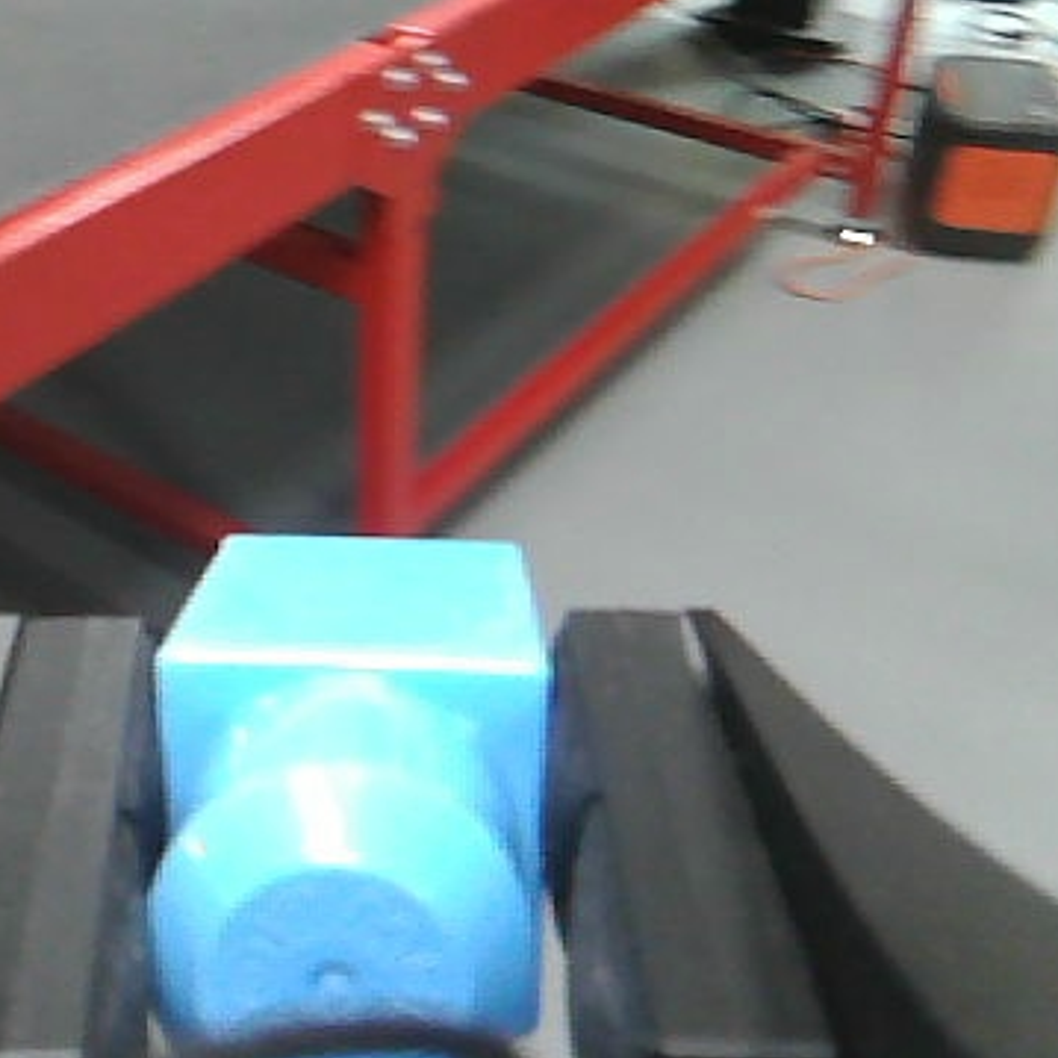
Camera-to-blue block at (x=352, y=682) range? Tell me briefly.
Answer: Depth: 10.9 cm.
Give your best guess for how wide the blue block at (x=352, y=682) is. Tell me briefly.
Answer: I'd put it at 2.8 cm.
